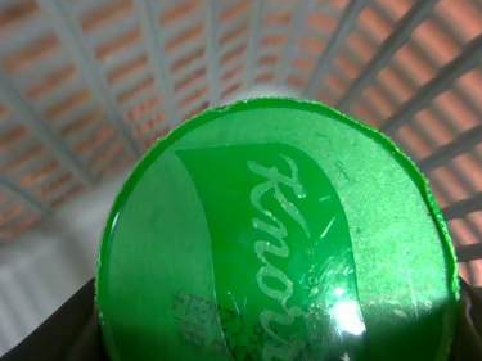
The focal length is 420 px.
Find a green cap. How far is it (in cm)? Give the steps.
Location: (279, 272)
Edges: (103, 237), (449, 237)
Apparent size = 449 - 103 = 346 px
True size ≈ 6.1 cm
Depth = focal length · true size / apparent size = 420 · 6.1 / 346 = 7.4 cm
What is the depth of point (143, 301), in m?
0.071
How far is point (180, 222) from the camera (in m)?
0.074
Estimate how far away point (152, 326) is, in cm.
6.9
